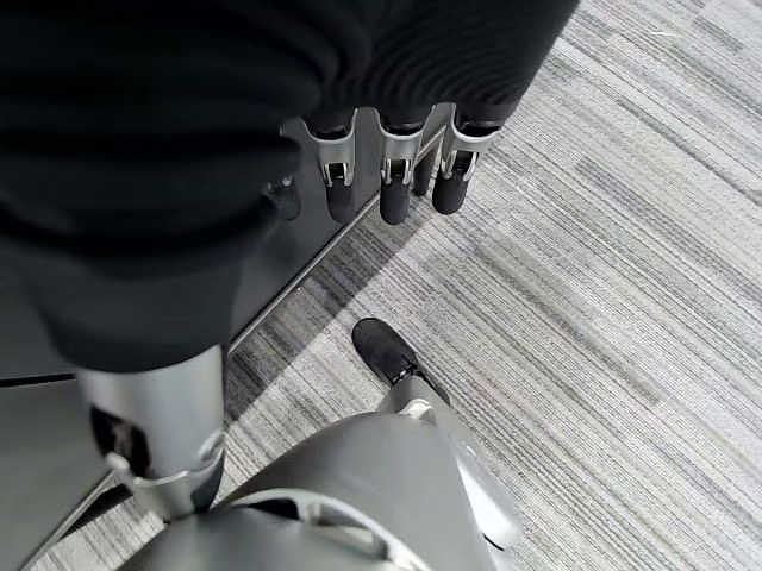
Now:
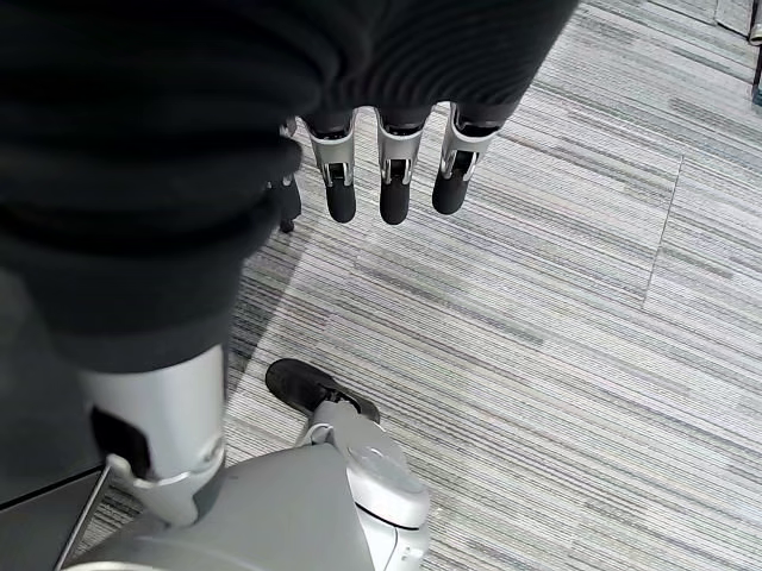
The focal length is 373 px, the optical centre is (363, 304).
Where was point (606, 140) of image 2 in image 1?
out of view
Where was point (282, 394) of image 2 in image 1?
[365, 353]
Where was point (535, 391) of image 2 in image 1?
[627, 450]
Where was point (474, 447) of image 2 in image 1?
[536, 478]
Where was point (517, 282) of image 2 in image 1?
[653, 327]
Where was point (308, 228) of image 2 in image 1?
hidden
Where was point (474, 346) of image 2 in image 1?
[576, 378]
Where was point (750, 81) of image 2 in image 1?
out of view
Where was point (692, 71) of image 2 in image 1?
out of view
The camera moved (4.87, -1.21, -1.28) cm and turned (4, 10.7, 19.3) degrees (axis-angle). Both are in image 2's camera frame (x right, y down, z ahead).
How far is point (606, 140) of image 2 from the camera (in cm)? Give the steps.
In image 1: out of view, so can't triangulate
Depth by eye ≈ 65.8 cm
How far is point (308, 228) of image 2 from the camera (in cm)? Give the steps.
In image 1: hidden, so can't triangulate
Depth by eye ≈ 62.8 cm
